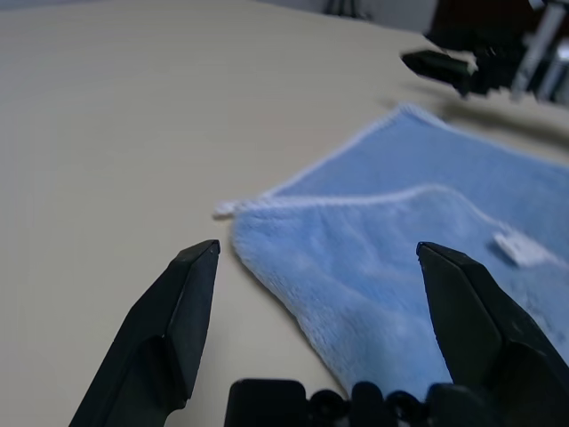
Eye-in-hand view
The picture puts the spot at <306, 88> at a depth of 18.0 inches.
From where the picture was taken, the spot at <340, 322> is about 6.8 inches away.
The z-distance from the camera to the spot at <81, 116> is 13.9 inches.
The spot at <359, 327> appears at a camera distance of 6.7 inches.
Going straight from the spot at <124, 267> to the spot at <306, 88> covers 13.4 inches.
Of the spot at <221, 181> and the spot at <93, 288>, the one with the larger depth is the spot at <221, 181>.
